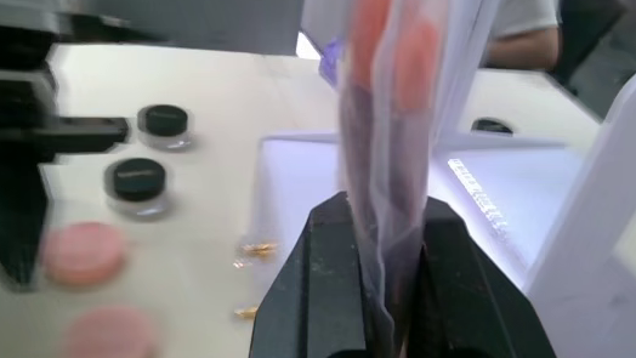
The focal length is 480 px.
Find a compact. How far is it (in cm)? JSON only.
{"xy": [163, 124], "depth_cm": 50.3}
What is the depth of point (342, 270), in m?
0.064
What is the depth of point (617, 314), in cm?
25.7
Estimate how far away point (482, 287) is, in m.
0.065
